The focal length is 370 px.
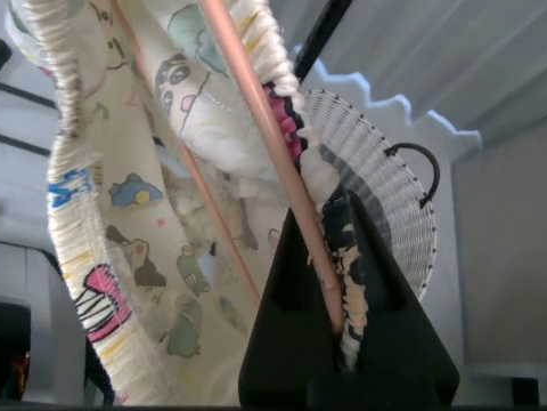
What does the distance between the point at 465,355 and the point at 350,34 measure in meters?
1.165

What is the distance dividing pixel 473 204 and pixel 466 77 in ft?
1.577

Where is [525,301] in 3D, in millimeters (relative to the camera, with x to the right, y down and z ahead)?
(775, 296, 1068)

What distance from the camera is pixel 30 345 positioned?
0.650 m

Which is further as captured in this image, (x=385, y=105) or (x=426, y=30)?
(x=385, y=105)

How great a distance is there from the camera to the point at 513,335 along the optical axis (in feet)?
3.505

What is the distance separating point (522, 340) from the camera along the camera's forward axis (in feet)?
3.411

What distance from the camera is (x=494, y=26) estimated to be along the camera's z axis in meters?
1.114

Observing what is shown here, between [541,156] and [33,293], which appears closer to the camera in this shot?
[33,293]

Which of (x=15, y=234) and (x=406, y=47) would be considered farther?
(x=406, y=47)

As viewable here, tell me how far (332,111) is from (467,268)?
852 millimetres

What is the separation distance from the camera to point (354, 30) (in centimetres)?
123.7

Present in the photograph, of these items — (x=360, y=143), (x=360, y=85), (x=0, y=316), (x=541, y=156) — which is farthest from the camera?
(x=360, y=85)

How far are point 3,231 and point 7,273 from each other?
0.954 ft

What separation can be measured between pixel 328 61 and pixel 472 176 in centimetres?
72.6

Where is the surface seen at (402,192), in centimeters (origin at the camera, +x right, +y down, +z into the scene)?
(29.5, -3.0, 81.6)

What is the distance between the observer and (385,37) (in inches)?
48.87

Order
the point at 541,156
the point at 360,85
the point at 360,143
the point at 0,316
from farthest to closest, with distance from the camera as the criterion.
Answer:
the point at 360,85, the point at 541,156, the point at 360,143, the point at 0,316

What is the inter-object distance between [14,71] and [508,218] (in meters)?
1.594

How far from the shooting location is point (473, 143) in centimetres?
160.0

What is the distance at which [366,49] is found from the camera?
1.310m

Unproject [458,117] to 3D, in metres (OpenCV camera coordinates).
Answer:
(0.800, -0.381, 1.529)

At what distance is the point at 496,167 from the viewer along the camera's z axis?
131.8 centimetres
